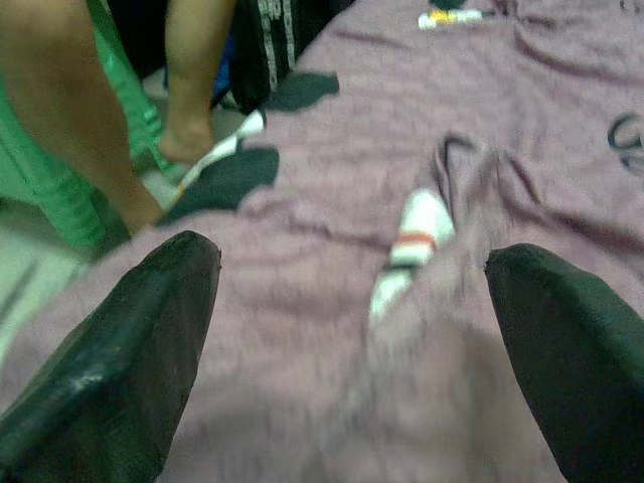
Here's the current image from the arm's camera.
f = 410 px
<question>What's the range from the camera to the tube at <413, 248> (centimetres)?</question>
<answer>16.3</answer>
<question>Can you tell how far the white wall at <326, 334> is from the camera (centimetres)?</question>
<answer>Not in frame</answer>
